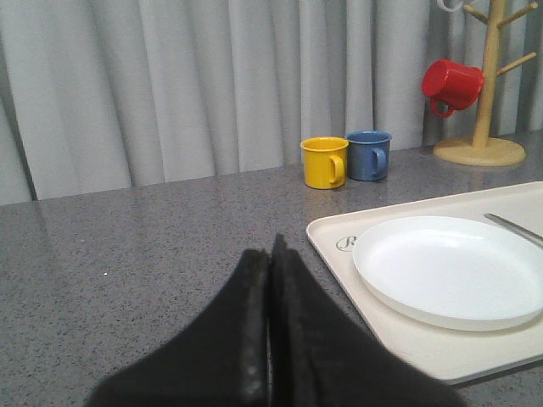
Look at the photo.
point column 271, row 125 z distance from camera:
755 millimetres
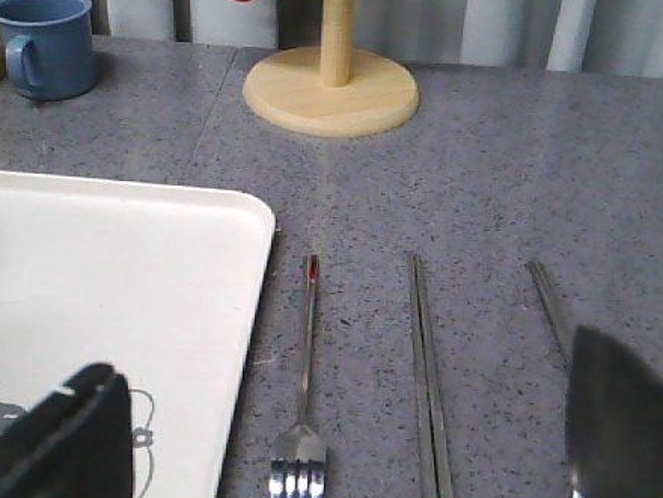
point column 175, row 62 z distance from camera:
651 millimetres
